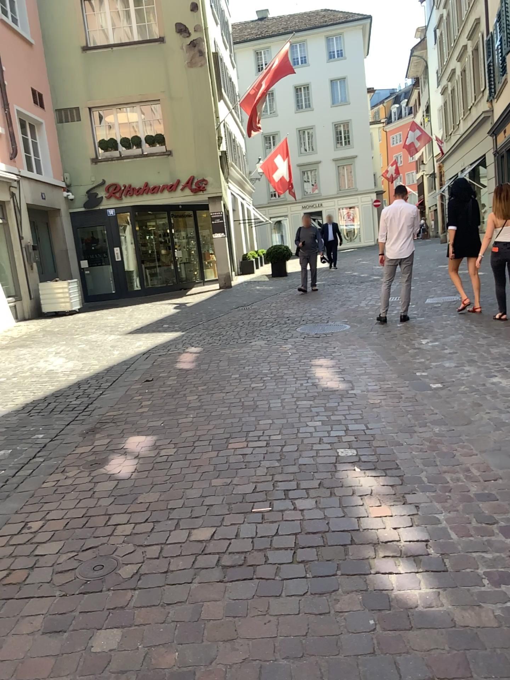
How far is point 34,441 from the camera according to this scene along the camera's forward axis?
4117 mm

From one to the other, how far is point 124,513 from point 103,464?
29.3 inches

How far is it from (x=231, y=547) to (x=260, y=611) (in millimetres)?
450

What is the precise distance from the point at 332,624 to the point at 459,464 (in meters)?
1.47

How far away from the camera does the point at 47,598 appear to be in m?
2.19

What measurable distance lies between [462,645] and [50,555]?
1720mm

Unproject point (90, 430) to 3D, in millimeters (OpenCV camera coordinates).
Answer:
(-1229, 685, 4223)

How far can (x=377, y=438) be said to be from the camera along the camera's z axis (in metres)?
3.51

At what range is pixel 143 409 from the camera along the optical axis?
15.1 ft

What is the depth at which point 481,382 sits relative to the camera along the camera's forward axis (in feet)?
14.9

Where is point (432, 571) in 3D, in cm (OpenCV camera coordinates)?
(66, 87, 211)

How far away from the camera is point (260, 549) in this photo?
235 centimetres

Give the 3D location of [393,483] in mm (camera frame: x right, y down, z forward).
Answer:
(689, 731, 2861)

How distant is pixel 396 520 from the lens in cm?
249

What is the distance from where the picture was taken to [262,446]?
3.54 metres

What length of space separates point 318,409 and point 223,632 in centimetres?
241

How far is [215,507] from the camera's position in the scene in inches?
109
